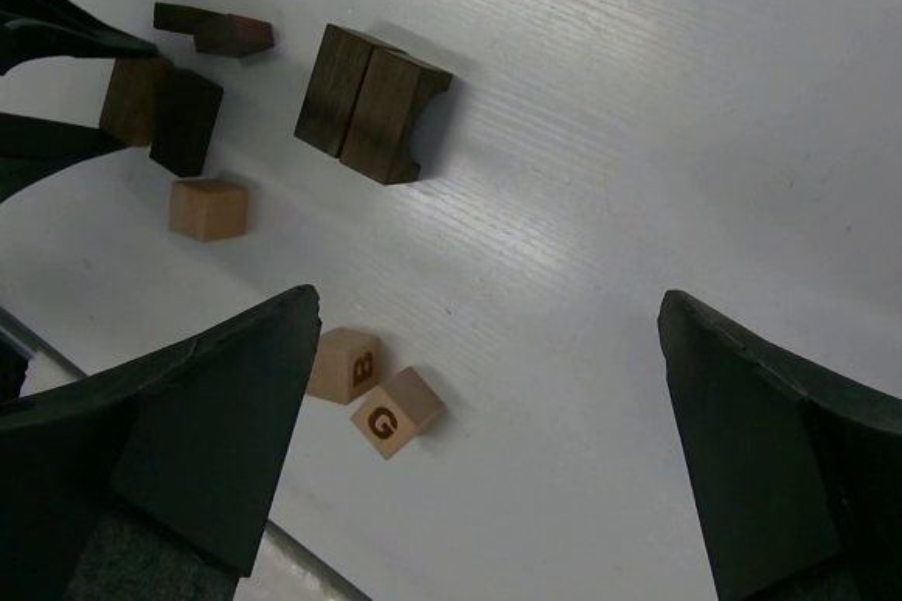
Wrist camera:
**If the photo were rotated 180 degrees, would the brown block seen at column 401, row 406 be to the right or left of the tan cube seen at column 208, row 208?
[A] right
[B] left**
B

**Which way, right or left, is the correct direction to pan the camera to centre the tan cube seen at column 208, row 208?
[A] left
[B] right**
A

**If a horizontal line swept up the image from its bottom edge, which would it touch first, the tan cube seen at column 208, row 208 or the brown block seen at column 401, row 406?
[A] the tan cube
[B] the brown block**
B

**Rotating the picture 90 degrees counterclockwise, which would sit farther right, the tan cube seen at column 208, row 208 or the brown block seen at column 401, row 406?
[A] the brown block
[B] the tan cube**
A

